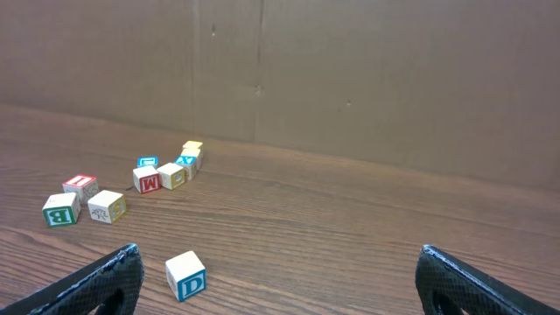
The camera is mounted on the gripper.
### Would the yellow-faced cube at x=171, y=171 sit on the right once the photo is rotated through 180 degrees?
Yes

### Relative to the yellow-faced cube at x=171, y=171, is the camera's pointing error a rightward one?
Yes

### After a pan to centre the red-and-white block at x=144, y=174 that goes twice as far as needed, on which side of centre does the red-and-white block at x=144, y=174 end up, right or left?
Right

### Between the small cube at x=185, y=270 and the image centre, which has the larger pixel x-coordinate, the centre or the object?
The centre

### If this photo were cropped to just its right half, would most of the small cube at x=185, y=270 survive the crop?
No

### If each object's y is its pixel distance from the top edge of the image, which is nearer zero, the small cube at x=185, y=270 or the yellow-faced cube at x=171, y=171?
The yellow-faced cube

